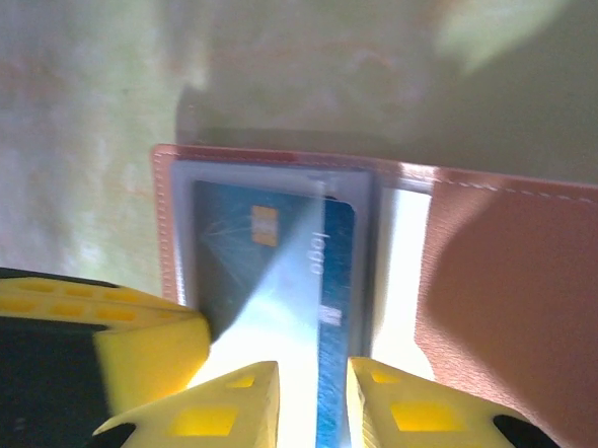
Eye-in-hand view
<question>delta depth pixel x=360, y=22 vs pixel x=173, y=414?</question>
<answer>3.1 centimeters</answer>
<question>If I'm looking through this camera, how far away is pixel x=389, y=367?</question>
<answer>8.3 centimeters</answer>
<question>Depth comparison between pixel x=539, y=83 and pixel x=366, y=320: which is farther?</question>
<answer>pixel x=366, y=320</answer>
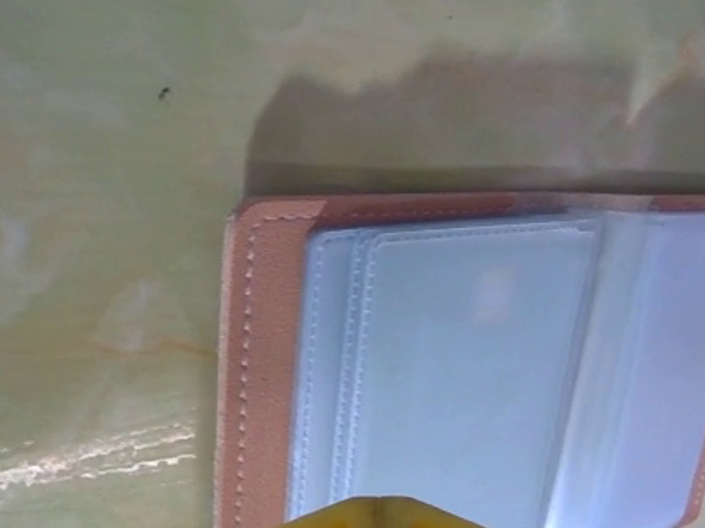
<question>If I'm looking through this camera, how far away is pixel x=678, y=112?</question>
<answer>15.7 centimeters</answer>
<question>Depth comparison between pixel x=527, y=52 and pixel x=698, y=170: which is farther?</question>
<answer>pixel x=698, y=170</answer>
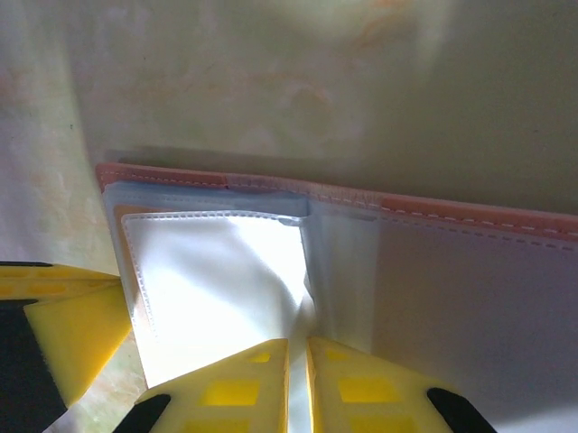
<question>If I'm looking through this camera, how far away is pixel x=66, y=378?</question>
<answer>10.4 centimeters</answer>
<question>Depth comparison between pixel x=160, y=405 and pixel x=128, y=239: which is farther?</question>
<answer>pixel x=128, y=239</answer>
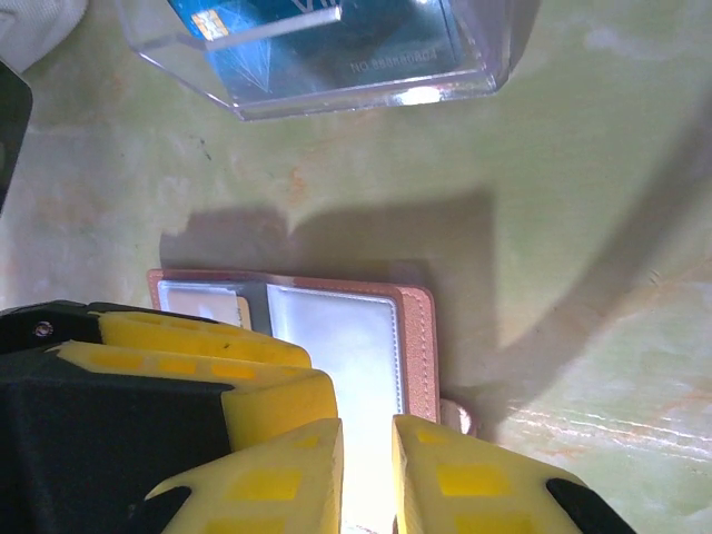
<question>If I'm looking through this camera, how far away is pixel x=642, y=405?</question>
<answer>12.0 centimeters</answer>
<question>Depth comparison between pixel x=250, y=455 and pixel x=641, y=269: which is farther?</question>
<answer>pixel x=641, y=269</answer>
